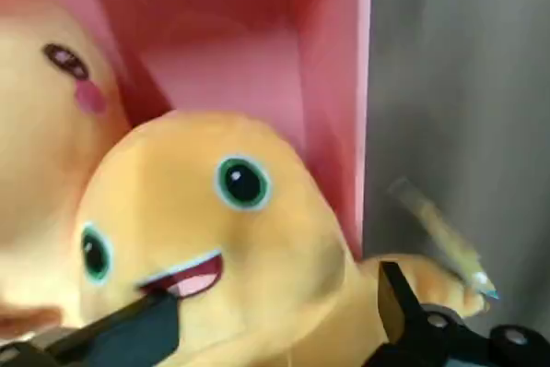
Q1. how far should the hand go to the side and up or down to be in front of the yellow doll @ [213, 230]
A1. Translate 20 millimetres to the left and 27 millimetres up.

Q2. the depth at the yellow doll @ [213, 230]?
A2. It's about 124 millimetres away.

